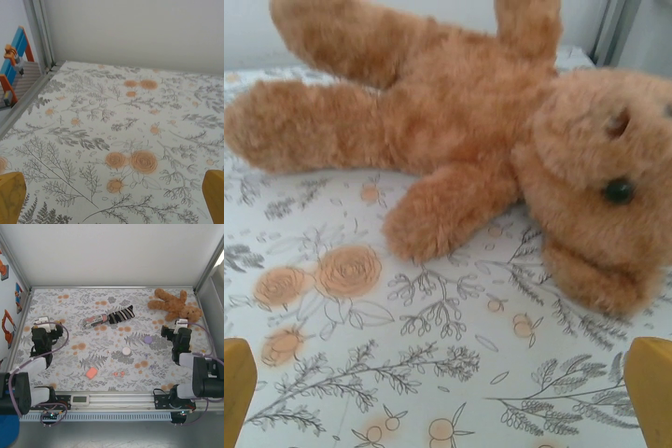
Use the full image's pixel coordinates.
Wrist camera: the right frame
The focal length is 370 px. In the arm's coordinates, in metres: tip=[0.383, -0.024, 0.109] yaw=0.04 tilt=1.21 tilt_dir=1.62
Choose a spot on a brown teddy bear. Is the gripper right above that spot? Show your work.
Brown teddy bear: pixel (512, 159)
Spot straight below the gripper: (443, 444)
Offset right in the picture ~ 0.042 m
Offset up in the picture ~ 0.135 m
Picture right, in the arm's axes = (cos(yaw), sin(yaw)) = (cos(0.04), sin(0.04)) = (0.999, 0.040)
Picture up, in the arm's axes = (-sin(yaw), cos(yaw)) = (-0.040, 0.999)
Move = offset right * picture right + offset up * picture up = 0.042 * (0.999, 0.040) + 0.135 * (-0.040, 0.999) = (0.037, 0.137) m
Target = tip + move = (0.383, -0.024) + (0.037, 0.137) = (0.420, 0.113) m
Length of the move = sqrt(0.037**2 + 0.137**2) = 0.142 m
Lined up (within 0.02 m)? 0.142 >= 0.02, so no
